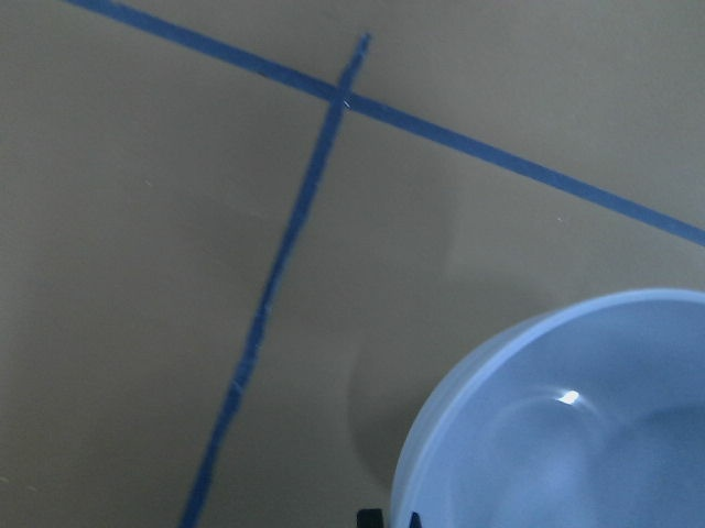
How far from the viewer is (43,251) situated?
0.281 m

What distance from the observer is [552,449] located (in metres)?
0.216

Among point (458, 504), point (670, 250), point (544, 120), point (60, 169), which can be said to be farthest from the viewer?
point (670, 250)

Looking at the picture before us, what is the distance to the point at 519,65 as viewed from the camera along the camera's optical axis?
31.2 centimetres

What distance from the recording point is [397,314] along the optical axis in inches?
12.27

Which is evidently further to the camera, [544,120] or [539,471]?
[544,120]

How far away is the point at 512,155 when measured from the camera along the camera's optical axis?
31.4cm

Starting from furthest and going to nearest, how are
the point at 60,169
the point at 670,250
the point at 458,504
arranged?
the point at 670,250, the point at 60,169, the point at 458,504

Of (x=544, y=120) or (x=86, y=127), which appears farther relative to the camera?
(x=544, y=120)

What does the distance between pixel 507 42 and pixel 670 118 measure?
0.120 metres

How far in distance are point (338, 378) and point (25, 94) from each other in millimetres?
235

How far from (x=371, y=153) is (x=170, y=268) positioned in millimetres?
134

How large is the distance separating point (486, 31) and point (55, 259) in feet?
0.924

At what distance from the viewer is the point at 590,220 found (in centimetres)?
32.6

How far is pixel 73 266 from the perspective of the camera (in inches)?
11.17

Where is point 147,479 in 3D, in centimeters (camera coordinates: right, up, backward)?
(-11.9, -12.4, -29.6)

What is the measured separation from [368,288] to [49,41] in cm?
22.1

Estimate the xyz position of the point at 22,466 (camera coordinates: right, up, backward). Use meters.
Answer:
(-0.187, -0.114, -0.287)

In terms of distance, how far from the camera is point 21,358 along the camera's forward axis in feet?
0.931

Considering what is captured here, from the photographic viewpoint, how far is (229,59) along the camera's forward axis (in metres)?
0.286

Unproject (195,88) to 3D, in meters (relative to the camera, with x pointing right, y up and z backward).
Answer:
(-0.087, 0.099, -0.285)
